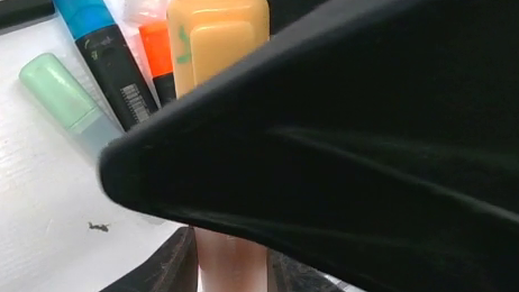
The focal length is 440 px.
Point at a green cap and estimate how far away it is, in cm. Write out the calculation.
Location: (46, 76)
Edge pixels: (42, 105), (73, 76)
Span in pixels = √((73 - 42)² + (105 - 76)²) = 42 px
Actual span ≈ 2.4 cm
Distance from the camera = focal length × actual span / span in pixels = 440 × 2.4 / 42 = 25.1 cm
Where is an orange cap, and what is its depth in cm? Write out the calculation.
Location: (153, 34)
Edge pixels: (151, 22), (165, 74)
Span in pixels = √((165 - 151)² + (74 - 22)²) = 54 px
Actual span ≈ 3.3 cm
Distance from the camera = focal length × actual span / span in pixels = 440 × 3.3 / 54 = 26.9 cm
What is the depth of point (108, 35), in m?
0.256
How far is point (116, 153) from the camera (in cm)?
7.2
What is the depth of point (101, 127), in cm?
25.5
